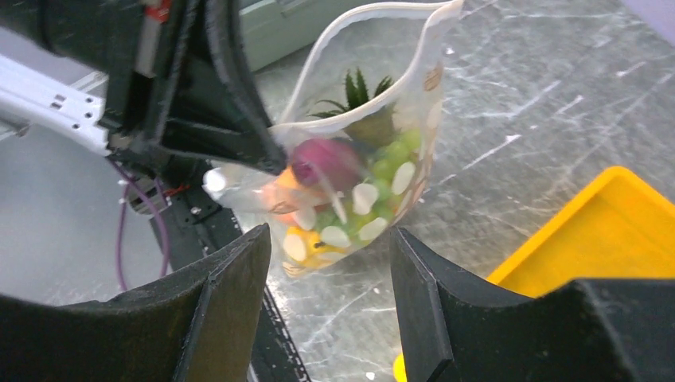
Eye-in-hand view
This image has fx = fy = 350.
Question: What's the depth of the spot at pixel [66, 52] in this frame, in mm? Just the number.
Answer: 165

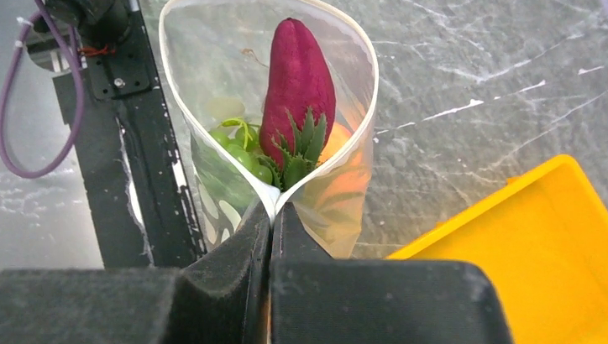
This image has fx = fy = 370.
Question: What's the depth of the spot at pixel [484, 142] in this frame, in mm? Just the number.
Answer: 525

